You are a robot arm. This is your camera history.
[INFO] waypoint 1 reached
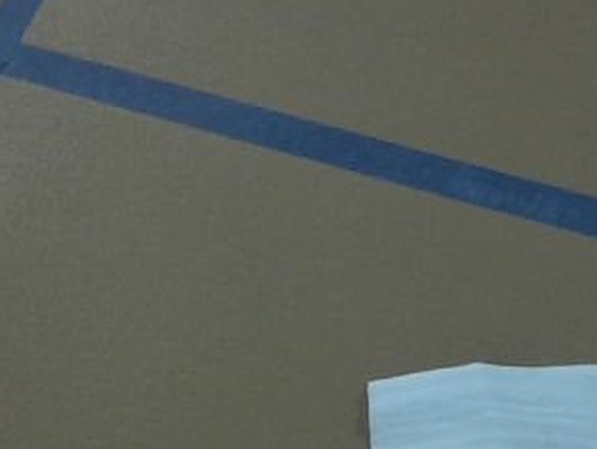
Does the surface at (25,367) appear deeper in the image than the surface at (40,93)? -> no
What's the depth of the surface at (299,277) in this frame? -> about 208 mm
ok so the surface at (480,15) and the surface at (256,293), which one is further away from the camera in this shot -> the surface at (480,15)
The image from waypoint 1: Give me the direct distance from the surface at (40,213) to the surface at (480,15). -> about 115 mm
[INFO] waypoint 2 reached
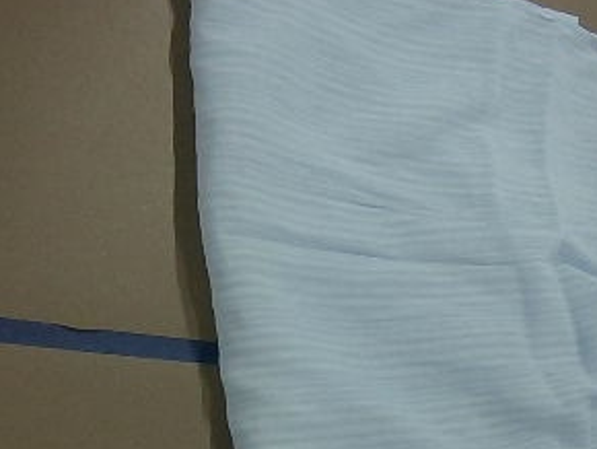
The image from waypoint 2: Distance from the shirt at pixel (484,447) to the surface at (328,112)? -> about 180 mm
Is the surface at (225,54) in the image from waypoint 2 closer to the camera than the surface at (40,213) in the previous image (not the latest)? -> no
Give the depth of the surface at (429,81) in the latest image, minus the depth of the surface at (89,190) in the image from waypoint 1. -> 293 mm
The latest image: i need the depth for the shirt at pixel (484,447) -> about 453 mm
